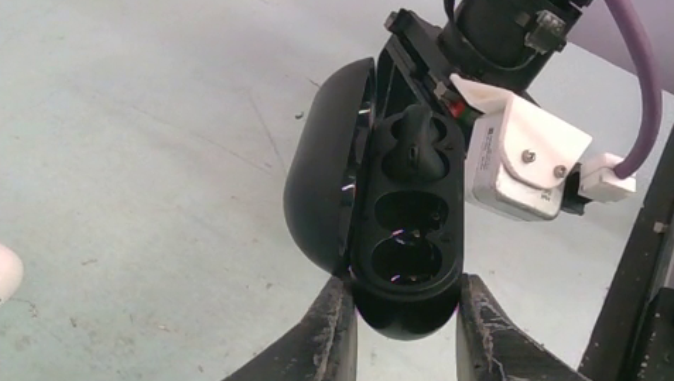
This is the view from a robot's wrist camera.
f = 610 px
**Question:** I need the actual distance from the point at [390, 57] to the point at [130, 301], not the on-screen one. A rough figure will do.
**Answer:** 191 millimeters

**Question:** From where this photo was taken, how far away is the point at [72, 250]? A rough figure will do.
**Answer:** 331 millimeters

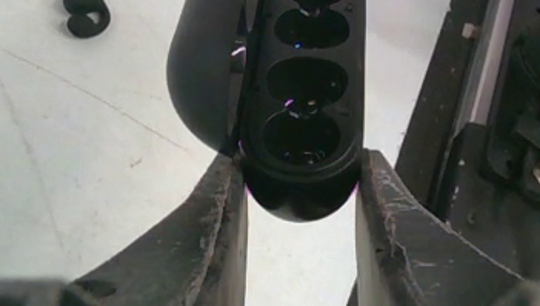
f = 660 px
**Question:** I need the actual distance from the point at [526, 220] to the point at [59, 23], not the on-screen one. A rough figure will do.
**Answer:** 265 millimeters

**Question:** From where this photo was taken, how far away is the point at [371, 296]? A rough figure will do.
**Answer:** 108 millimeters

